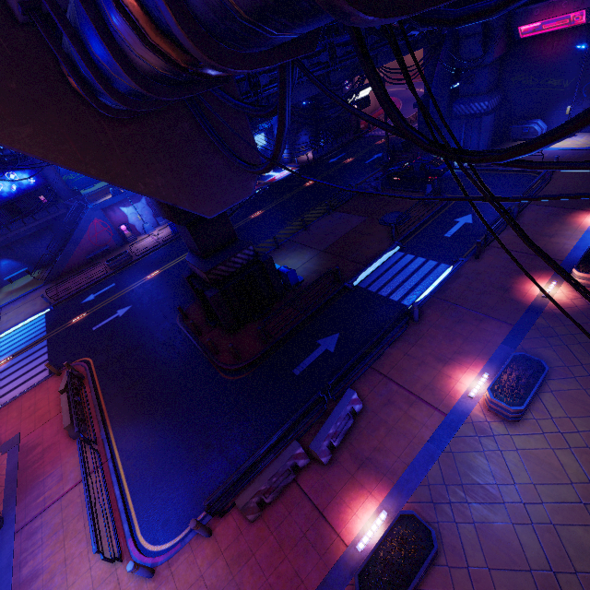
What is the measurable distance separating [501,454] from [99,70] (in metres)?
13.0

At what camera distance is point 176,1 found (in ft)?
7.51

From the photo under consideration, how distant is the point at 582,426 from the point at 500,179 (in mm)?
19007

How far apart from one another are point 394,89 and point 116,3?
255 ft

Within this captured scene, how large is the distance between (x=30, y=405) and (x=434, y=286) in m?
22.5

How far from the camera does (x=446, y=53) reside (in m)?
25.0

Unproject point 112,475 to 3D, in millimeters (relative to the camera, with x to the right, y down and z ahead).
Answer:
(-7156, 7083, 11594)

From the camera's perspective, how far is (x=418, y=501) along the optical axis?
8.35 metres

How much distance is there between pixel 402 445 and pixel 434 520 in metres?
2.03

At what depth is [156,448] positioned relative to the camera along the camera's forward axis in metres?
12.2

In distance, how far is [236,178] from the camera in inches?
367

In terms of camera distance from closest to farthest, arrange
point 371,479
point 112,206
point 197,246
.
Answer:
1. point 371,479
2. point 197,246
3. point 112,206

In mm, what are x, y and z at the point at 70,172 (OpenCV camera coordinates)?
(-32673, -17779, 42938)

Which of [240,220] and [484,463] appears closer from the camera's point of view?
[484,463]

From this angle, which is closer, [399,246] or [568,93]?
[399,246]

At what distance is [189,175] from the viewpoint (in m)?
8.41

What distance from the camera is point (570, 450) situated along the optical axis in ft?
27.2

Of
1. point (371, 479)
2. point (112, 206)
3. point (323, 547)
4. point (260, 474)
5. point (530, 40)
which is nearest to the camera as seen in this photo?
point (323, 547)

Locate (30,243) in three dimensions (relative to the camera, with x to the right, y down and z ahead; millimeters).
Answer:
(-29573, -5729, 33031)

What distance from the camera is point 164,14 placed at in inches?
92.5

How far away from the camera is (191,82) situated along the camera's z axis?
4371 mm

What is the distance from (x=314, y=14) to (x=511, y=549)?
10.9m

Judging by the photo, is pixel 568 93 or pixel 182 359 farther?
pixel 568 93
